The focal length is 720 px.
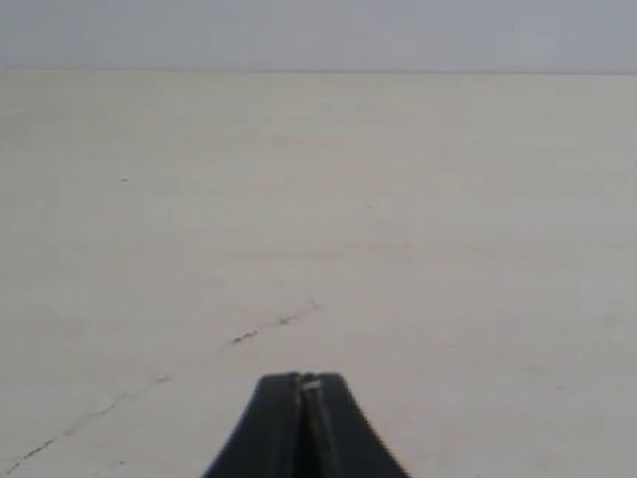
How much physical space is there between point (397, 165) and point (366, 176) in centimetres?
2.9

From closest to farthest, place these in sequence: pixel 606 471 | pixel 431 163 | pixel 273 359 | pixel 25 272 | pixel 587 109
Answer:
pixel 606 471 → pixel 273 359 → pixel 25 272 → pixel 431 163 → pixel 587 109

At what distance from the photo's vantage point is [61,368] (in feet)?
1.189

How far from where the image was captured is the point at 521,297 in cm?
42.5

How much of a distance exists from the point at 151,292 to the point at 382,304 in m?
0.132

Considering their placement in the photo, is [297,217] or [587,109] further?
[587,109]

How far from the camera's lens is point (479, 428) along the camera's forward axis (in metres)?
0.344

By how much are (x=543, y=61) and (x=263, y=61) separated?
26.5 centimetres

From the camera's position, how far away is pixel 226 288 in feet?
1.373

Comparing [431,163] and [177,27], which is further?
[177,27]

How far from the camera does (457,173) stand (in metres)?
0.540

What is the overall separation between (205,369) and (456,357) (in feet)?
0.426

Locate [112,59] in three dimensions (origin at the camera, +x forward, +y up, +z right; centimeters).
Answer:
(65.7, 16.4, -18.8)

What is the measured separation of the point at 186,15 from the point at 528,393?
17.51 inches

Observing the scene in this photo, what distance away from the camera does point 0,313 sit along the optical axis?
0.392m

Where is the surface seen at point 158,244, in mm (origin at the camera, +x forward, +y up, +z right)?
(450, -3, -100)

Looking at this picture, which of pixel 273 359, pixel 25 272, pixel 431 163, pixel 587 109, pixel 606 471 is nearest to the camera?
pixel 606 471

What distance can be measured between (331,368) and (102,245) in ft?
0.562

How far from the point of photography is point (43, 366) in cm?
36.3

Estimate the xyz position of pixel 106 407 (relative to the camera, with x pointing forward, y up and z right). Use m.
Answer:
(0.343, -0.080, -0.101)

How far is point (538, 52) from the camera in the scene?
69.1 centimetres

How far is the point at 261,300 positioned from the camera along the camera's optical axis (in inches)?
16.20

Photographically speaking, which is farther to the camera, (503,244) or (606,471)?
(503,244)
